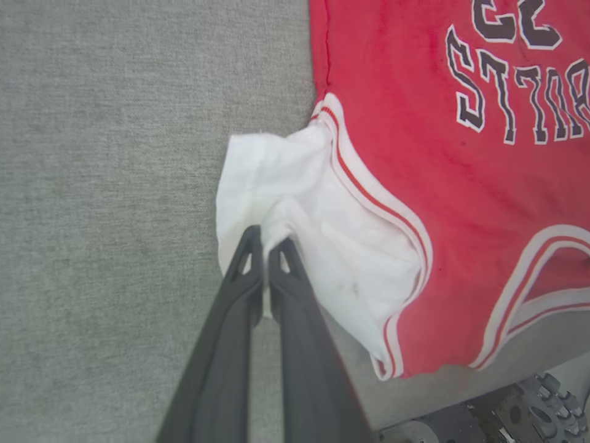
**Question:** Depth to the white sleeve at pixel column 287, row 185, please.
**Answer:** 0.144 m.

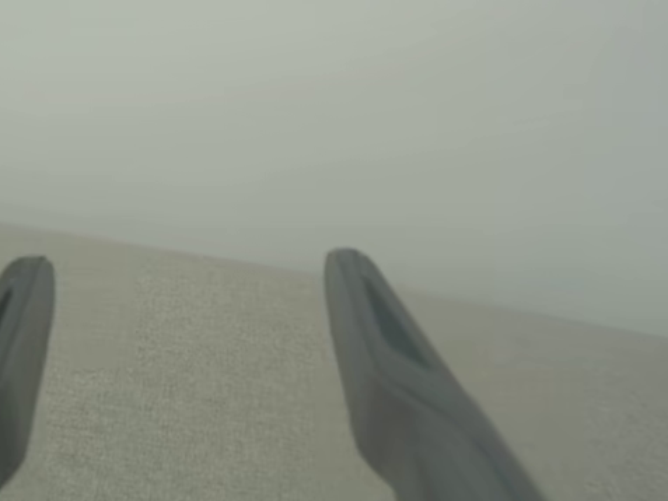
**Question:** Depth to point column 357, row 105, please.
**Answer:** 0.632 m.

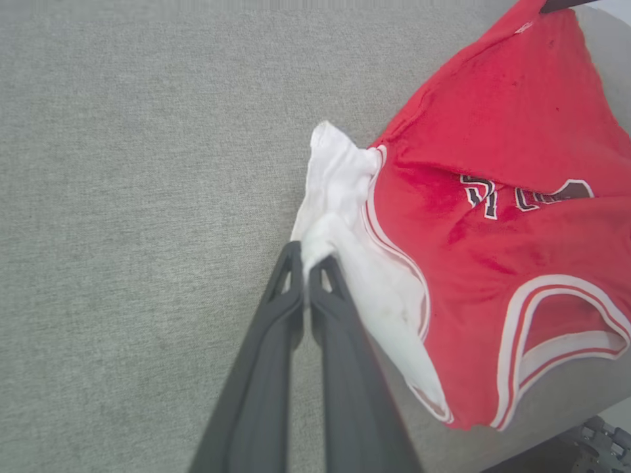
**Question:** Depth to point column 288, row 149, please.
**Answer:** 0.232 m.

